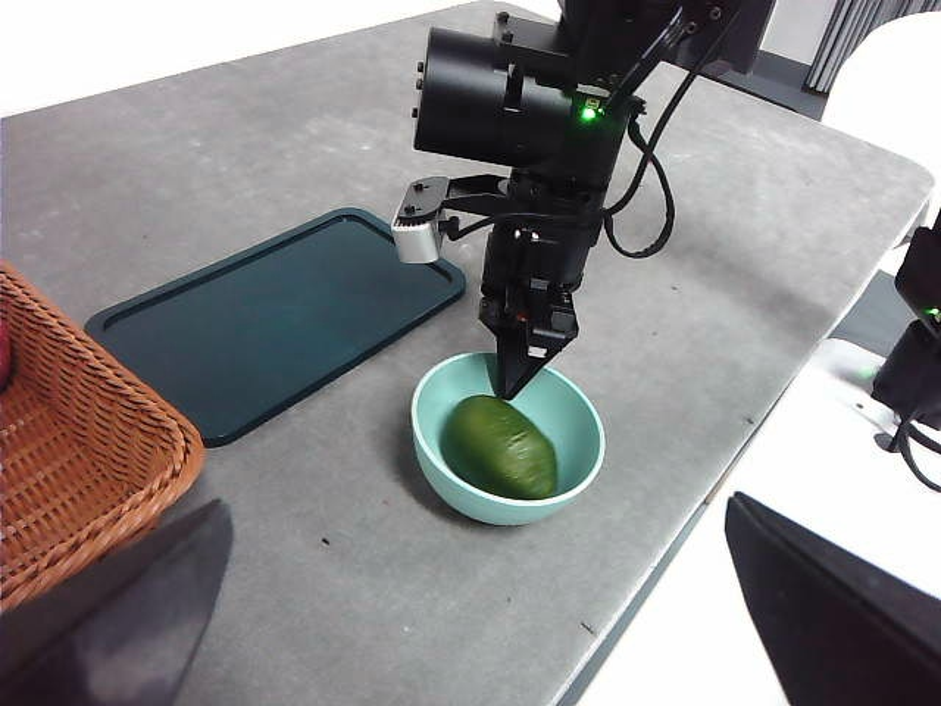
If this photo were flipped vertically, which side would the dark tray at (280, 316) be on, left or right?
left
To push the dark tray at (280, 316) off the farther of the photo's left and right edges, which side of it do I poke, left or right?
left
